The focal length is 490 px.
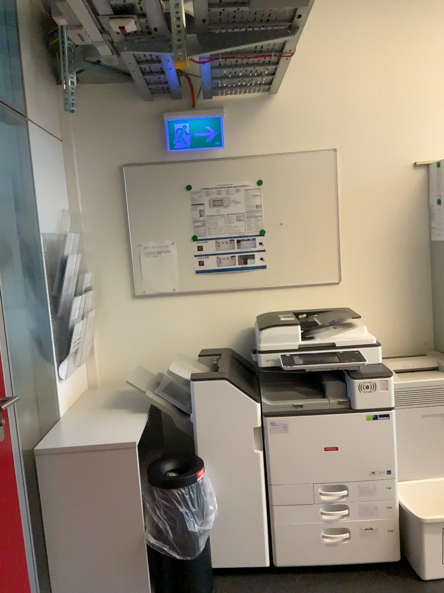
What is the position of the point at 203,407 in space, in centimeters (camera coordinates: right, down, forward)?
(-8, 53, 223)

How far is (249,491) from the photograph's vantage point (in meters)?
2.26

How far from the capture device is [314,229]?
110 inches

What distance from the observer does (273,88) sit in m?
2.57

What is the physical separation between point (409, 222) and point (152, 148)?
1516 millimetres

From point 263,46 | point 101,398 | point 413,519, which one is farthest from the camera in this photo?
point 101,398

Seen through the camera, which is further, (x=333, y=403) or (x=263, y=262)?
(x=263, y=262)

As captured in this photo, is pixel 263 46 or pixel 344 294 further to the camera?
pixel 344 294

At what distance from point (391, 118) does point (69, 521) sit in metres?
2.59

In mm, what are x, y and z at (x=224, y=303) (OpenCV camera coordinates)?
(19, 78, 2857)

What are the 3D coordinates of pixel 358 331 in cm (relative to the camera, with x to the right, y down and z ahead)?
(70, 21, 251)

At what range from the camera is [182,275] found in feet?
9.29

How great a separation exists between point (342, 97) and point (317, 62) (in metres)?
0.24

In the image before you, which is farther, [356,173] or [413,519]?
[356,173]

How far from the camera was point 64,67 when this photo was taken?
2412 mm

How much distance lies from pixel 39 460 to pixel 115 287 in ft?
3.62

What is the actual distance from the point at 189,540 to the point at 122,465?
0.42 meters

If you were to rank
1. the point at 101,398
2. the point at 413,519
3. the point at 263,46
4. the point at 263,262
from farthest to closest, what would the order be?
the point at 263,262
the point at 101,398
the point at 413,519
the point at 263,46

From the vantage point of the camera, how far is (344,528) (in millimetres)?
2256

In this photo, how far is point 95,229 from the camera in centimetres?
282

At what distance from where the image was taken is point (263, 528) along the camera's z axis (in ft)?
7.46

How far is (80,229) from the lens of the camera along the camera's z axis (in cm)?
279

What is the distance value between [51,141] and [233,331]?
142cm
